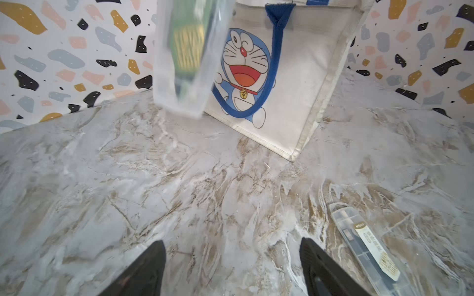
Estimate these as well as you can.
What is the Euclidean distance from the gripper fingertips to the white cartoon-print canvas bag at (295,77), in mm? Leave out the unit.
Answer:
238
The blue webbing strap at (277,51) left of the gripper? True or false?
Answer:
False.
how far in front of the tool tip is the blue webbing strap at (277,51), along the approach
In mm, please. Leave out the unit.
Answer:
195
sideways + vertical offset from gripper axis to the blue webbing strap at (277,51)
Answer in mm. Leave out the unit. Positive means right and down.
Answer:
(57, -103)
